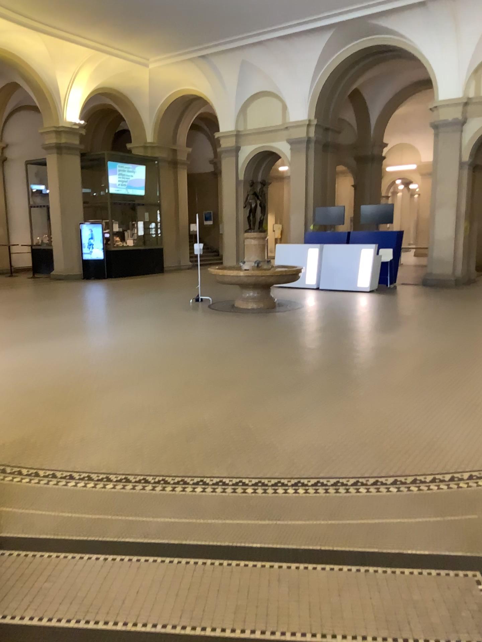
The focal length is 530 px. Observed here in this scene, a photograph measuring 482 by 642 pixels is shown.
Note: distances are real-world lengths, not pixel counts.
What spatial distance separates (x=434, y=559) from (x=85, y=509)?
1872 millimetres

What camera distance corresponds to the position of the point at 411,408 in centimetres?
453

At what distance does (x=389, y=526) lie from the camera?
2.81m

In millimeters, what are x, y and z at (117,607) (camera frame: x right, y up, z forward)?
(-513, -1234, 2223)

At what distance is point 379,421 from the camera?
14.0 feet

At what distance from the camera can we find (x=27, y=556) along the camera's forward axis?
2.55 m

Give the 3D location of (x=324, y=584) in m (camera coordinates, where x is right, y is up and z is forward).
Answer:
(0.37, -1.20, 2.34)

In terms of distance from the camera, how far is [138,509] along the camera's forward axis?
3.01 m

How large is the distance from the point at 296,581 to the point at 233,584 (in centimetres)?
28

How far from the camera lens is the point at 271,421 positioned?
4320 mm

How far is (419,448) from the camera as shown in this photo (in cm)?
374

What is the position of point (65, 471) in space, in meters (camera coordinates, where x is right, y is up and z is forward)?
(-1.14, -1.03, 3.46)

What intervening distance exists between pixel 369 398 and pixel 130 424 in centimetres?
213

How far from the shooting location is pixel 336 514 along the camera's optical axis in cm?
294

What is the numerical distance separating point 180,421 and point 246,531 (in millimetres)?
1690

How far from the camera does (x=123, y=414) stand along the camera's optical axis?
453 cm

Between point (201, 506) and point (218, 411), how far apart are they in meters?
1.57
